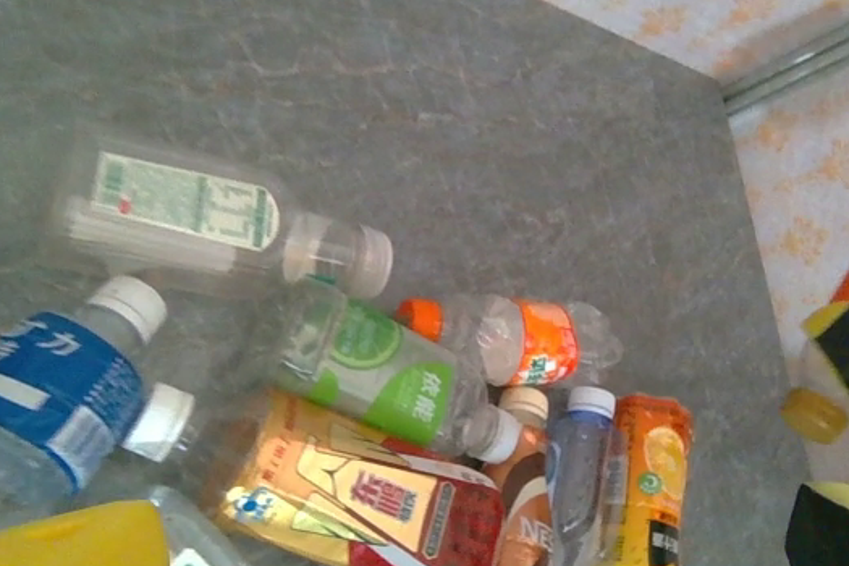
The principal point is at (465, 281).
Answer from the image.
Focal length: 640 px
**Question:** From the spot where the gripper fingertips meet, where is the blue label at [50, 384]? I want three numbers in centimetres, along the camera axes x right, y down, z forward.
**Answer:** (-15.0, 0.2, 13.2)

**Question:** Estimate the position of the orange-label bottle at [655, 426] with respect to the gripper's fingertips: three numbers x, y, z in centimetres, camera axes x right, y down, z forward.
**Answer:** (13.3, 6.7, 35.4)

